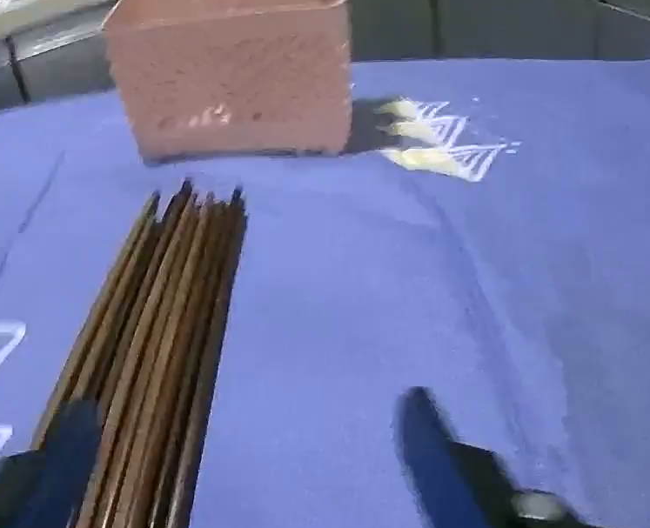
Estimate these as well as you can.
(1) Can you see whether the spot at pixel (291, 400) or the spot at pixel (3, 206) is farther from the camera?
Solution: the spot at pixel (3, 206)
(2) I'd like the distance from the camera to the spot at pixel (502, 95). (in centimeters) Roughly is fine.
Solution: 43 centimetres
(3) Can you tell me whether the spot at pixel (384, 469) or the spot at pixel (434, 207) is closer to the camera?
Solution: the spot at pixel (384, 469)
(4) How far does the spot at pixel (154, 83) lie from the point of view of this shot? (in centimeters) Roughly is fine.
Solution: 33 centimetres
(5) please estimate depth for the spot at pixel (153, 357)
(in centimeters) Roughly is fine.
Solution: 22 centimetres
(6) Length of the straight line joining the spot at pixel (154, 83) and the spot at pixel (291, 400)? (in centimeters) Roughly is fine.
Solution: 24 centimetres
